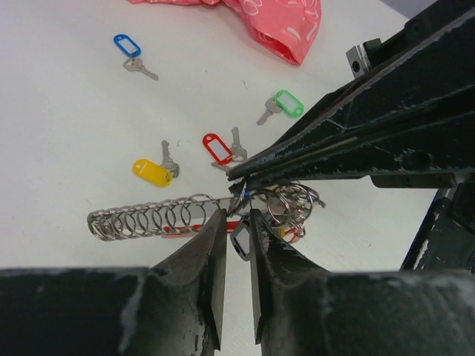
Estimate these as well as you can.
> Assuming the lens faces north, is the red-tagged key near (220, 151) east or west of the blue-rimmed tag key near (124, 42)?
east
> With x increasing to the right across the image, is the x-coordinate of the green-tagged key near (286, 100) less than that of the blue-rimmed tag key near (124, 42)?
no
